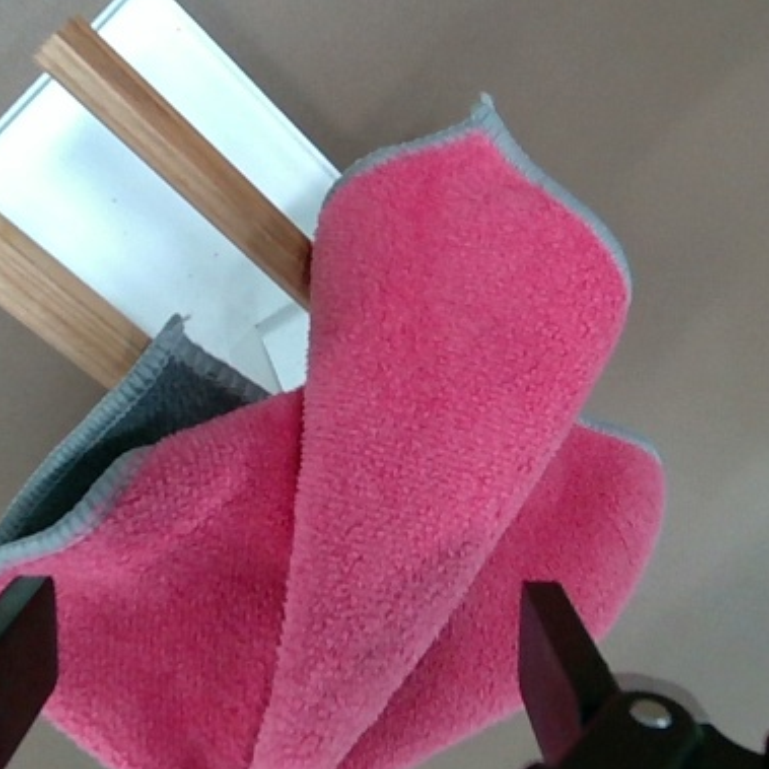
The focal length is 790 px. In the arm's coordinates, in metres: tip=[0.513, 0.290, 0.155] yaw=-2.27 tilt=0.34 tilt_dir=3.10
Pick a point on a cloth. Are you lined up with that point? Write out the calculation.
Cloth: at (396, 494)
Going straight down, the gripper lands at: (288, 584)
Gap right in the picture ≈ 0.025 m
Gap up in the picture ≈ 0.016 m
Picture right, in the arm's axes = (cos(yaw), sin(yaw)) = (cos(-2.27), sin(-2.27)) = (-0.644, -0.765)
Picture up, in the arm's axes = (-sin(yaw), cos(yaw)) = (0.765, -0.644)
Move = gap right × picture right + gap up × picture up = 0.025 × (-0.644, -0.765) + 0.016 × (0.765, -0.644) = (-0.004, -0.029) m
New position = tip + move = (0.513, 0.290) + (-0.004, -0.029) = (0.509, 0.261) m
Distance to move = √((-0.004)² + (-0.029)²) = 0.029 m
Lined up (within 0.02 m)? 0.029 ≥ 0.02, so no
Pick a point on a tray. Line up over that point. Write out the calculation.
Tray: at (120, 207)
Going straight down, the gripper lands at: (288, 584)
Gap right in the picture ≈ -0.035 m
Gap up in the picture ≈ 0.048 m
Picture right, in the arm's axes = (cos(yaw), sin(yaw)) = (cos(-2.27), sin(-2.27)) = (-0.644, -0.765)
Picture up, in the arm's axes = (-sin(yaw), cos(yaw)) = (0.765, -0.644)
Move = gap right × picture right + gap up × picture up = -0.035 × (-0.644, -0.765) + 0.048 × (0.765, -0.644) = (0.059, -0.004) m
New position = tip + move = (0.513, 0.290) + (0.059, -0.004) = (0.572, 0.286) m
Distance to move = √(0.059² + (-0.004)²) = 0.059 m
Lined up before moving (within 0.02 m)? 0.059 ≥ 0.02, so no
